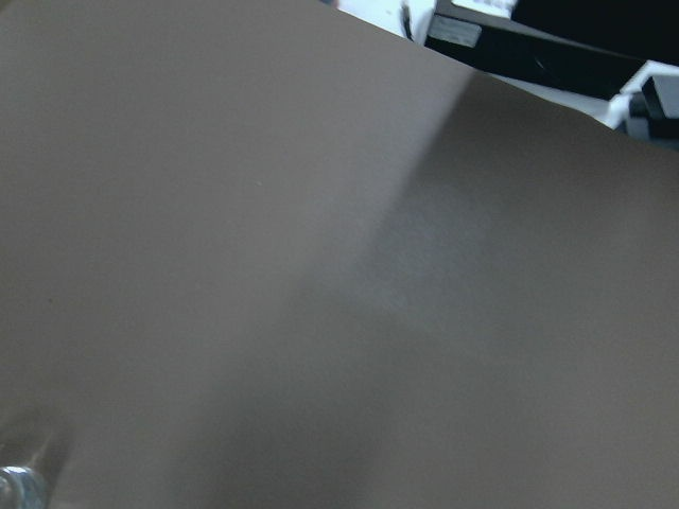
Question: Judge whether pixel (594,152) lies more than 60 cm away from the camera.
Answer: Nope.

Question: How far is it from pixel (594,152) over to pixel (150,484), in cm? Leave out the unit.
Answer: 43.9

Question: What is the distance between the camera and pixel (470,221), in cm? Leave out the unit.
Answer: 40.3

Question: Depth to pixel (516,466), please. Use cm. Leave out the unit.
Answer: 33.8

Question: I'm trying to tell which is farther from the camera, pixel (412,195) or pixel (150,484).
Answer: pixel (412,195)

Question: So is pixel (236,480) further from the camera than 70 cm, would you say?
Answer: Nope.

